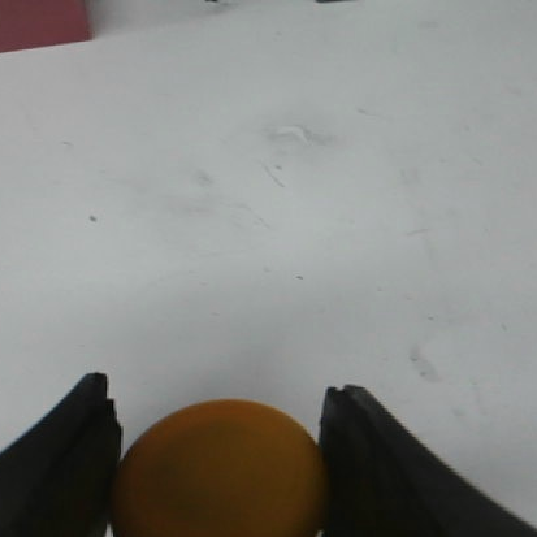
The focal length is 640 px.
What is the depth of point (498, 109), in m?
0.271
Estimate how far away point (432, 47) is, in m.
0.273
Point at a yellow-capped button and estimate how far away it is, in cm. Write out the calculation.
Pixel: (220, 493)
Edges: (113, 495), (325, 495)
Apparent span = 325 - 113 = 212 px
Actual span: about 3.5 cm
Depth = focal length * actual span / apparent span = 640 * 3.5 / 212 = 10.6 cm
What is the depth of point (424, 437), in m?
0.255
